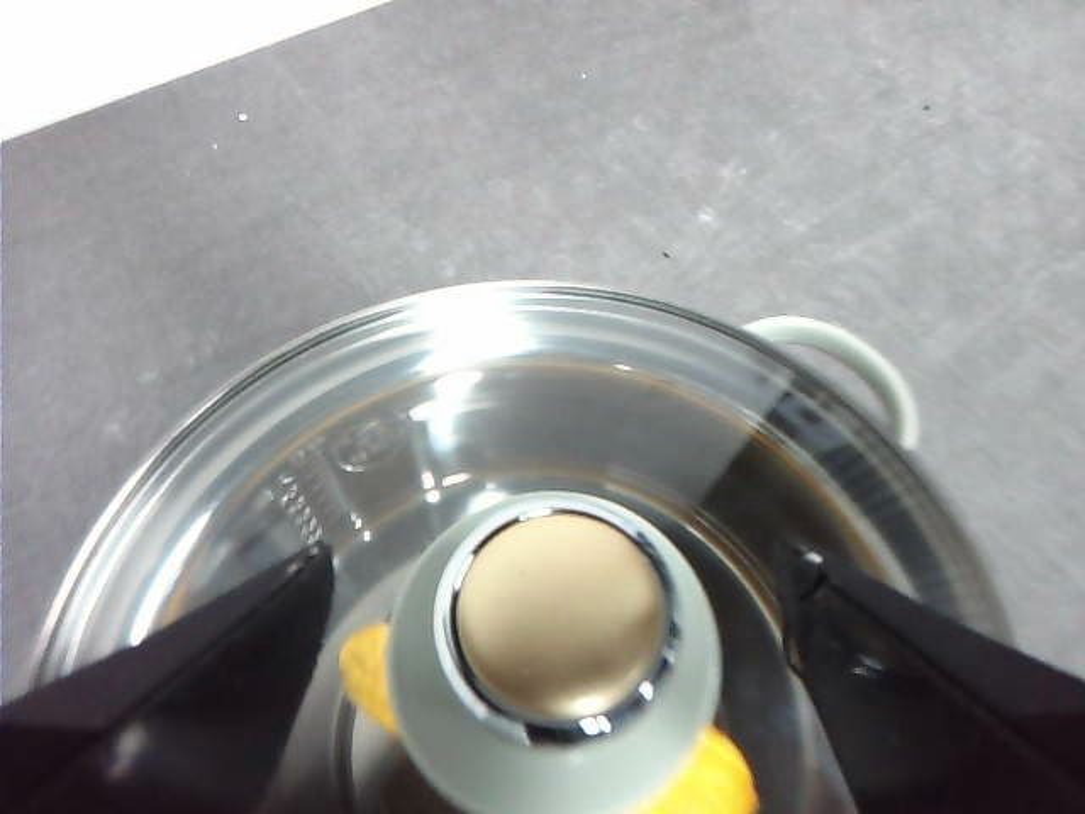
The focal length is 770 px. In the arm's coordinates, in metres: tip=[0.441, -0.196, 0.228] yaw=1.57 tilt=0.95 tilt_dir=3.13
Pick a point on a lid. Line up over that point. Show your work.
Lid: pixel (509, 440)
Where the gripper would land: (553, 597)
Gap right in the picture ≈ -0.014 m
Gap up in the picture ≈ 0.089 m
Picture right, in the arm's axes = (cos(yaw), sin(yaw)) = (cos(1.57), sin(1.57)) = (0.001, 1.000)
Picture up, in the arm's axes = (-sin(yaw), cos(yaw)) = (-1.000, 0.001)
Move = gap right × picture right + gap up × picture up = -0.014 × (0.001, 1.000) + 0.089 × (-1.000, 0.001) = (-0.089, -0.014) m
Goal = tip + move = (0.441, -0.196) + (-0.089, -0.014) = (0.352, -0.210) m
Distance to move = √((-0.089)² + (-0.014)²) = 0.090 m
Lined up already (within 0.02 m)? 0.090 ≥ 0.02, so no
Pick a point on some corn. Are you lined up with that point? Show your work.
Corn: pixel (721, 784)
Where the gripper would land: (553, 597)
Gap right in the picture ≈ 0.051 m
Gap up in the picture ≈ -0.017 m
Picture right, in the arm's axes = (cos(yaw), sin(yaw)) = (cos(1.57), sin(1.57)) = (0.001, 1.000)
Picture up, in the arm's axes = (-sin(yaw), cos(yaw)) = (-1.000, 0.001)
Move = gap right × picture right + gap up × picture up = 0.051 × (0.001, 1.000) + (-0.017) × (-1.000, 0.001) = (0.017, 0.051) m
Goal = tip + move = (0.441, -0.196) + (0.017, 0.051) = (0.458, -0.145) m
Distance to move = √(0.017² + 0.051²) = 0.054 m
Lined up (within 0.02 m)? 0.054 ≥ 0.02, so no
